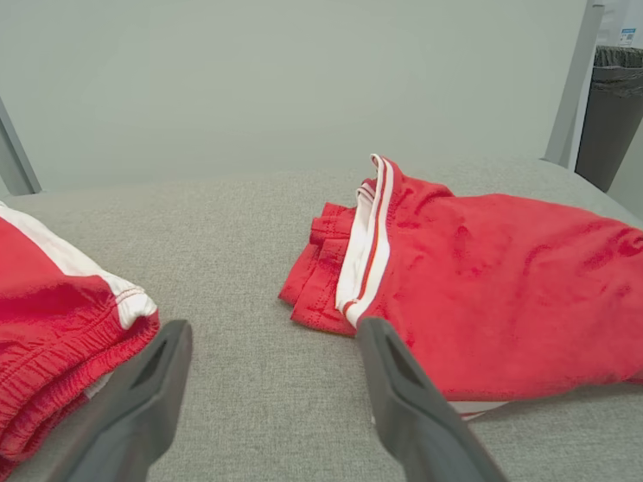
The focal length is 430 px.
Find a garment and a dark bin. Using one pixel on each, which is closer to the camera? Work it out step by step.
Garment: at (531, 295), depth ≈ 22.1 cm
Dark bin: at (619, 116), depth ≈ 90.1 cm
Comparison: 22.1 < 90.1
Closer to the camera: garment
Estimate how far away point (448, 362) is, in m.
0.20
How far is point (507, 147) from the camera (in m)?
0.69
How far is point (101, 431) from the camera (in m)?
0.07
